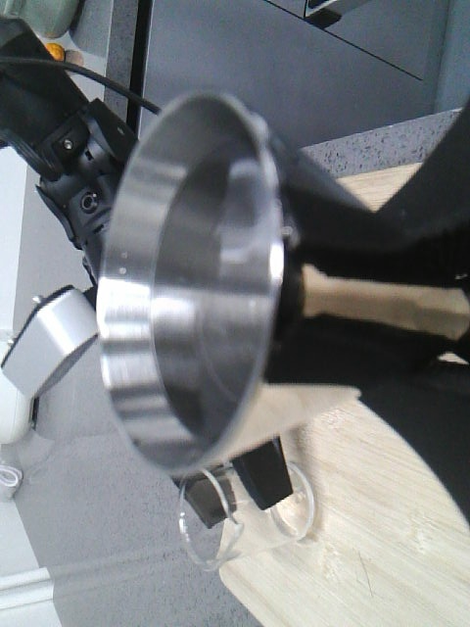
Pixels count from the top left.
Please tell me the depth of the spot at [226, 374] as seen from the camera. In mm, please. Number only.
108
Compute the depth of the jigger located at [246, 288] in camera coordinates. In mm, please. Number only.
115
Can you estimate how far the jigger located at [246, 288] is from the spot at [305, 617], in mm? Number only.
245
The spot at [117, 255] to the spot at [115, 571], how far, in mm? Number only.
562
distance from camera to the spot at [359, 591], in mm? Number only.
246
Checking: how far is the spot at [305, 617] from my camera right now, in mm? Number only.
277
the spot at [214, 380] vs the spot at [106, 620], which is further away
spot at [106, 620]
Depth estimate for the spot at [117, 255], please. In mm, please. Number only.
110
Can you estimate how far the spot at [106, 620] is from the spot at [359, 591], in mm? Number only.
451
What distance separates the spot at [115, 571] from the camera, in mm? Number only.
566
